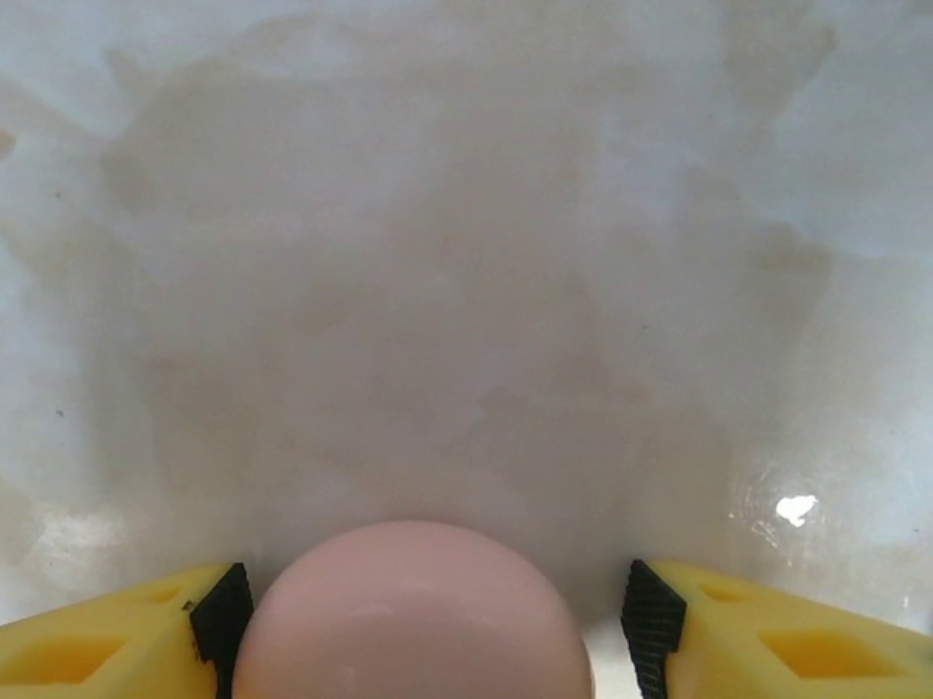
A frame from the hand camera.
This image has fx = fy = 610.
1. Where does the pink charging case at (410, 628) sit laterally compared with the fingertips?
Left: 0.004 m
